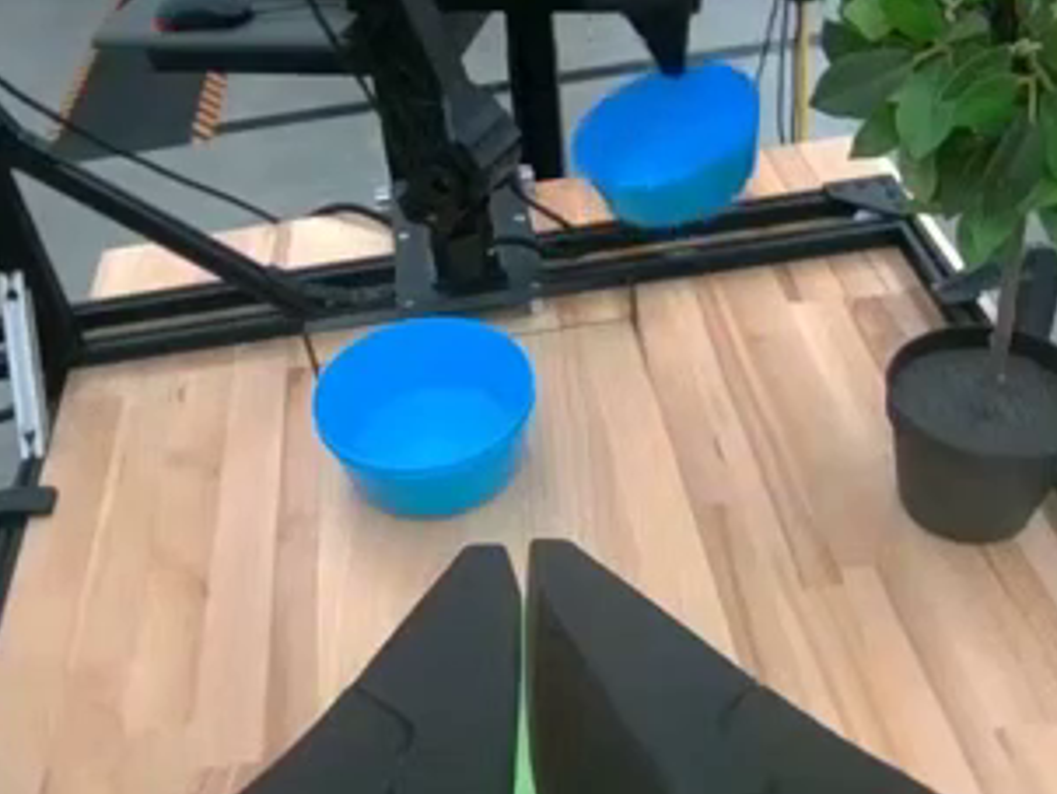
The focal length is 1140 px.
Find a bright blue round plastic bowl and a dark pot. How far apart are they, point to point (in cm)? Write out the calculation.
Bright blue round plastic bowl: pixel (670, 138), depth ≈ 73.9 cm
Dark pot: pixel (988, 428), depth ≈ 67.9 cm
Offset across the image ≈ 25.9 cm
Depth offset = 73.9 − 67.9 = 6.0 cm
Straight-line distance = √(offset across the image² + depth offset²) = √(25.9² + 6.0²) = 26.6 cm
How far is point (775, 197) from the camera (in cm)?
100.3
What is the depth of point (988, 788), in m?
0.603
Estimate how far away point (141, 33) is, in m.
1.363
